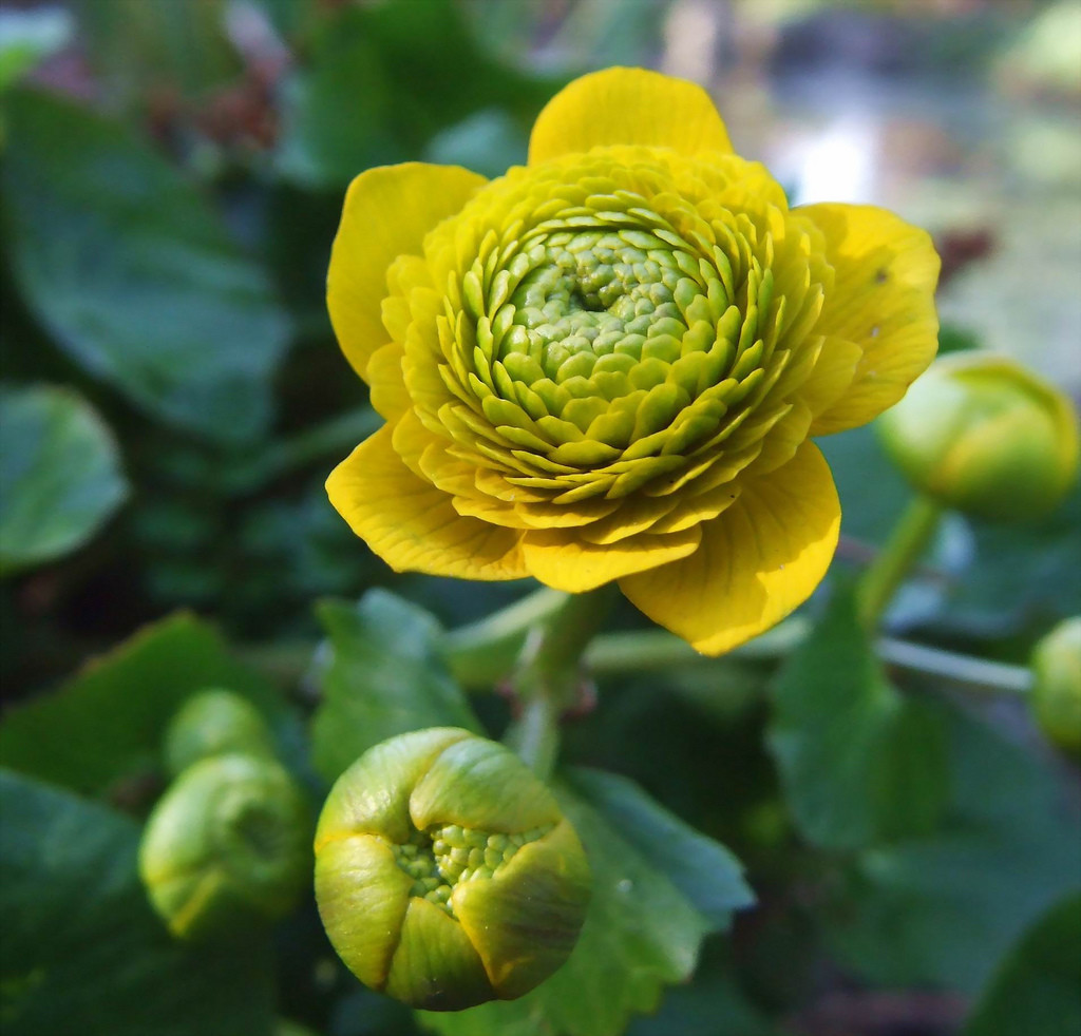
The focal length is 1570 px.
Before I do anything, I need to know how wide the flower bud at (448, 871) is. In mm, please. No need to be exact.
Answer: Something like 16 mm.
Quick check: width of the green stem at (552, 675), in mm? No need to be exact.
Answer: It measures about 5 mm.
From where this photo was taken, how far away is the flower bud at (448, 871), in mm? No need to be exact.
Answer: About 90 mm.
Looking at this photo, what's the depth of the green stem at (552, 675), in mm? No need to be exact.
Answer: Approximately 111 mm.
